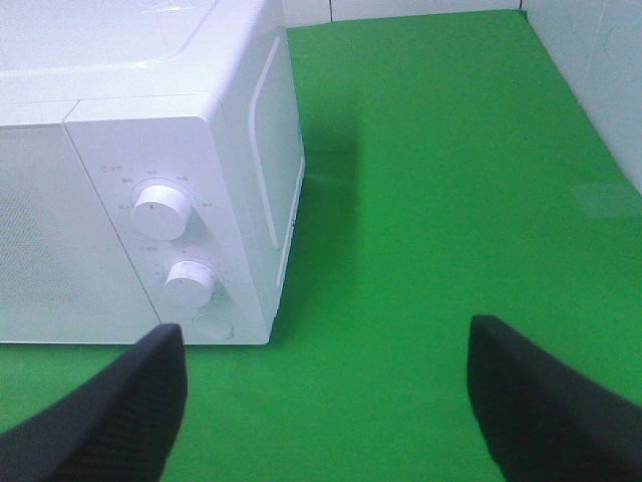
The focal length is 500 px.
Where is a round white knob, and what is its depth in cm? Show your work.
Pixel: (162, 211)
Endpoints: (137, 202), (187, 223)
Size in pixels = sqrt((187 - 137)^2 + (223 - 202)^2) = 54 px
Actual size ≈ 3.4 cm
Depth = focal length * actual size / size in pixels = 500 * 3.4 / 54 = 31.5 cm
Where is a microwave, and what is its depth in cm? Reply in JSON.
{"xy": [152, 163], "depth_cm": 32.2}
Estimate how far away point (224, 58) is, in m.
0.349
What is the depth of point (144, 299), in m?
0.418
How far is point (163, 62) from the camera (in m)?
0.352
